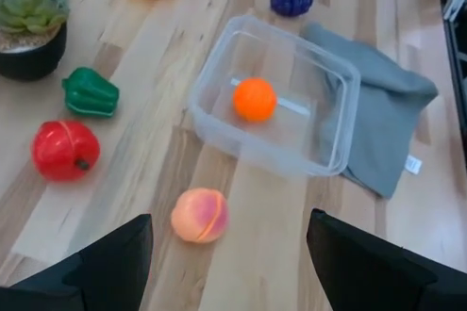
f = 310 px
- left or right: which way must the red fruit at x=66, y=149 shift to be centred horizontally in the frame?
= right
- To back the gripper away from the orange toy fruit at x=200, y=212 along the image's horizontal axis, should it move left or right?
= right
- When the orange toy fruit at x=200, y=212 is moved to the red fruit at x=66, y=149, is the motion up or down in the image?
= up
